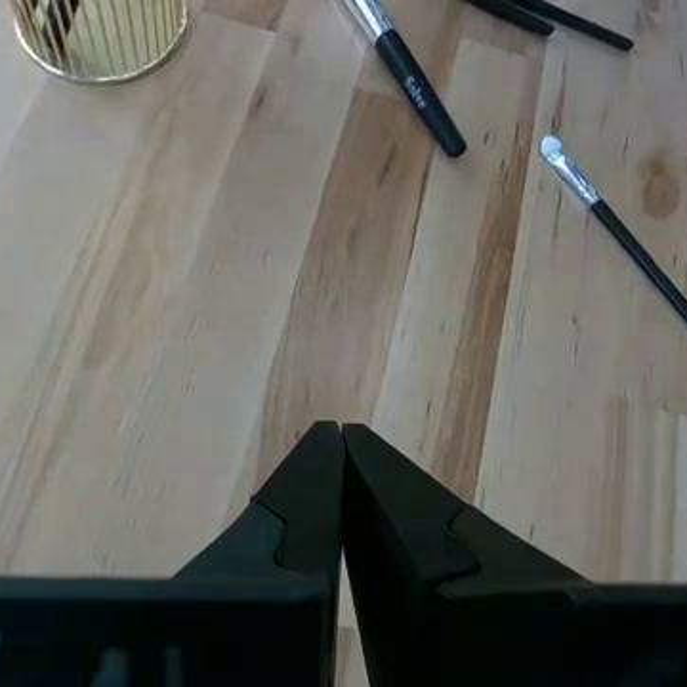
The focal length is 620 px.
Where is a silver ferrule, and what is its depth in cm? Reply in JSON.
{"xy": [562, 163], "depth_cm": 28.7}
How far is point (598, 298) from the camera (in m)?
0.266
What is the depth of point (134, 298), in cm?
24.6
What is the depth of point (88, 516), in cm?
21.8
